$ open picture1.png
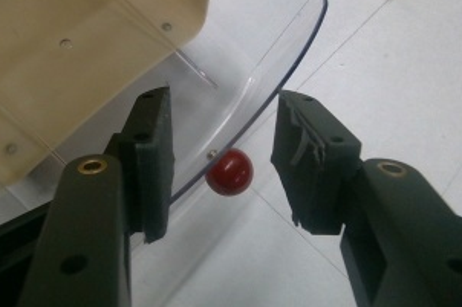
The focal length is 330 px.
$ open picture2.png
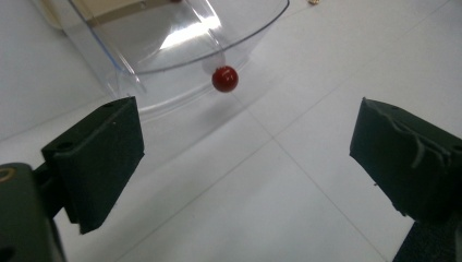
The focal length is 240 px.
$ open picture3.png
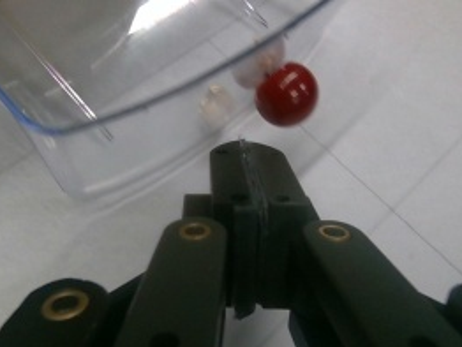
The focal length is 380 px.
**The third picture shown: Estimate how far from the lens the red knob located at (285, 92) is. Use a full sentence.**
The camera is separated from the red knob located at (285, 92) by 10.0 cm.

